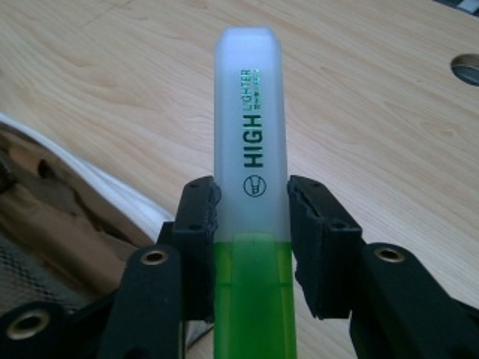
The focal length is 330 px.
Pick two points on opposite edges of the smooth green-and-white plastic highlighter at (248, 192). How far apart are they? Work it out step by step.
Physical size ~ 1.9 cm
Edges: (222, 192), (286, 192)
Size in the image = 286 - 222 = 64 px
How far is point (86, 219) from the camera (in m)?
0.257
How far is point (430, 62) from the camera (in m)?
0.343
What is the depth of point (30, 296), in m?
0.192
